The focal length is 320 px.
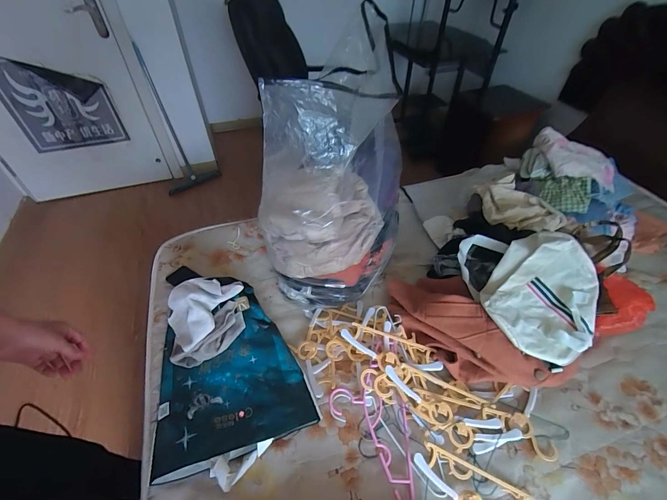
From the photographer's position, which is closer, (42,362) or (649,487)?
(42,362)

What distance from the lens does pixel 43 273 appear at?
2.019 metres

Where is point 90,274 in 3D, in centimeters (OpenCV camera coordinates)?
(-156.1, 15.6, 207.2)

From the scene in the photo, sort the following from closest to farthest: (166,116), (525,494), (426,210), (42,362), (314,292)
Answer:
(42,362), (525,494), (314,292), (426,210), (166,116)

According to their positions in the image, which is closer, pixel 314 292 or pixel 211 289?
pixel 211 289

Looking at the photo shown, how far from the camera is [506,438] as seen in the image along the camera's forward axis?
0.746m

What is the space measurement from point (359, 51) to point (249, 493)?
3.544ft

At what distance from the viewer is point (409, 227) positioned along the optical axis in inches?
51.78

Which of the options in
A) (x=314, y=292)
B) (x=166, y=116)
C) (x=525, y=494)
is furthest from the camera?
(x=166, y=116)

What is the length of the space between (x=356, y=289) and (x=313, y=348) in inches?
8.18

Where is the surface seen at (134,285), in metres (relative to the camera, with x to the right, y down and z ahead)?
(-1.263, 0.226, 2.048)

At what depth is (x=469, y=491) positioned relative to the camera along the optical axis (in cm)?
67.7

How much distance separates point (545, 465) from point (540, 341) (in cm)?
26.8

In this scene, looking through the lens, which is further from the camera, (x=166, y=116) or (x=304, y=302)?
(x=166, y=116)

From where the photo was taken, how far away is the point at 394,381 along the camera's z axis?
806 mm

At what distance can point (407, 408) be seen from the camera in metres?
0.795

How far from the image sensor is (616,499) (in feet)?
2.263

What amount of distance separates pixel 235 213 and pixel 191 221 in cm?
31.8

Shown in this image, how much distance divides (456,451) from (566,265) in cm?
56.3

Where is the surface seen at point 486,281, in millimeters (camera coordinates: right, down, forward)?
(447, 93, 943)

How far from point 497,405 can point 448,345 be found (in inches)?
6.91

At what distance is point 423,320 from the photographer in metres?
0.897

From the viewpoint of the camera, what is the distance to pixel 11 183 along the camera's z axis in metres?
1.976
